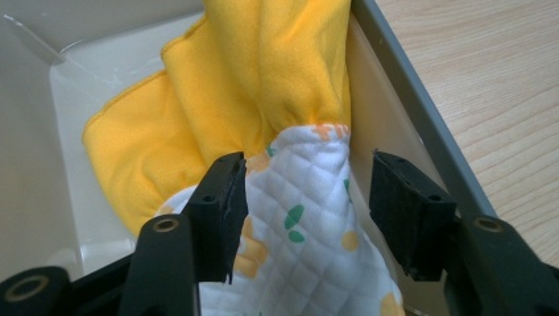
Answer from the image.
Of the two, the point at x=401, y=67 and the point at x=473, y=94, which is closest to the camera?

the point at x=401, y=67

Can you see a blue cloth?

no

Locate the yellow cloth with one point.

x=224, y=99

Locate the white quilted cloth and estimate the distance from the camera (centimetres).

x=310, y=242, 10.0 centimetres

